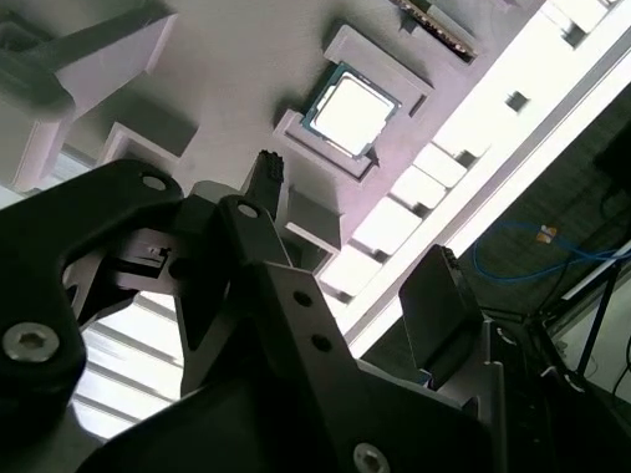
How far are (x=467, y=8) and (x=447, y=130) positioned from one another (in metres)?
0.06

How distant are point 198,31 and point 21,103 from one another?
0.14 metres

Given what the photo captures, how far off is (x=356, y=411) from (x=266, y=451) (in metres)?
0.01

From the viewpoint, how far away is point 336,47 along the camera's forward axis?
0.768 feet

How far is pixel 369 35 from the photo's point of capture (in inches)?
9.50

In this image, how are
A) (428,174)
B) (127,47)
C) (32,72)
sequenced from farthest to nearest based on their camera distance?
1. (428,174)
2. (127,47)
3. (32,72)

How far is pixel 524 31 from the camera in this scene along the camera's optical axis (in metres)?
0.25

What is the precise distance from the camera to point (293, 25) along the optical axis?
0.24 m

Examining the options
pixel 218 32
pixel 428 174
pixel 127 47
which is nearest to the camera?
pixel 127 47

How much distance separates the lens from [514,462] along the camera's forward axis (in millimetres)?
75

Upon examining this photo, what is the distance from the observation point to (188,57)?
0.812 ft

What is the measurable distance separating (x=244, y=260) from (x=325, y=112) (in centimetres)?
16.6

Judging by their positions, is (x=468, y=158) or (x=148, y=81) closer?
(x=148, y=81)

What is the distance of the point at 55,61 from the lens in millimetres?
138

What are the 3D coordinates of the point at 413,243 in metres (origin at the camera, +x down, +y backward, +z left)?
(0.005, -0.311, -0.062)

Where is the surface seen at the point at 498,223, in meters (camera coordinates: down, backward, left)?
(-0.033, -1.264, -0.470)

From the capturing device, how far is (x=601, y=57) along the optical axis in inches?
9.97

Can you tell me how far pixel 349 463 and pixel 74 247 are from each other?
5.5 cm

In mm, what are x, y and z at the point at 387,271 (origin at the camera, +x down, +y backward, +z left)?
(23, -322, -47)

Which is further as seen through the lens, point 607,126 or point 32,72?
point 607,126

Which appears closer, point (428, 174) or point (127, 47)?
point (127, 47)

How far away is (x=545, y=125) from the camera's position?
0.891 feet

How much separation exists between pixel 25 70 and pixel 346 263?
22.3 centimetres
